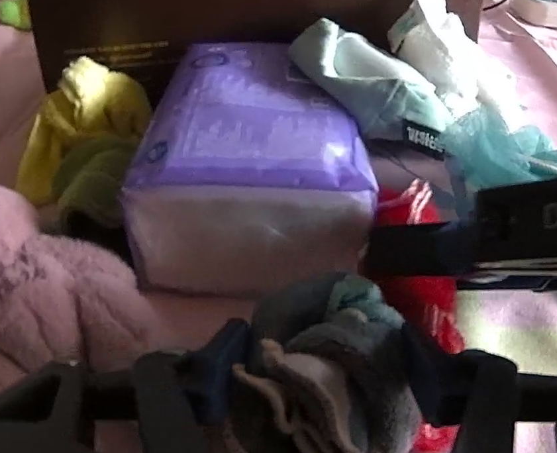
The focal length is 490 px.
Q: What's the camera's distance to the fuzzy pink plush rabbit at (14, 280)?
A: The depth is 17.1 cm.
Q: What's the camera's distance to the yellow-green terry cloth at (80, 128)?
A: The depth is 27.2 cm.
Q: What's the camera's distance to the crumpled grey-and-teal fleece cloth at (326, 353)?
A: The depth is 12.5 cm.
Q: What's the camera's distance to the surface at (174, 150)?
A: The depth is 19.3 cm.
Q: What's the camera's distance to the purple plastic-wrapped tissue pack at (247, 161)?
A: The depth is 18.8 cm.
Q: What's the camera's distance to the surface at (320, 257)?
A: The depth is 20.2 cm.
